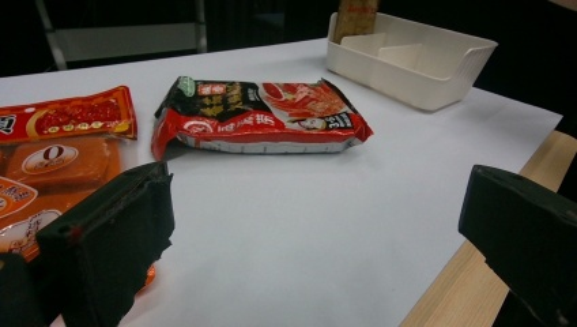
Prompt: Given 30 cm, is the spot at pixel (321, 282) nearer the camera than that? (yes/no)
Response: Yes.

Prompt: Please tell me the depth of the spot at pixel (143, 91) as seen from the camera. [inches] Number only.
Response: 15.1

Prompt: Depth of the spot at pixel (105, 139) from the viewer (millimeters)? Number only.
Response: 262

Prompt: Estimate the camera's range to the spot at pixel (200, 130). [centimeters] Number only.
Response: 28.3

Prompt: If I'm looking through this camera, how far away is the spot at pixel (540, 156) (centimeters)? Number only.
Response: 38.5

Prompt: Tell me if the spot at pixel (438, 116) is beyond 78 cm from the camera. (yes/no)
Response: No.

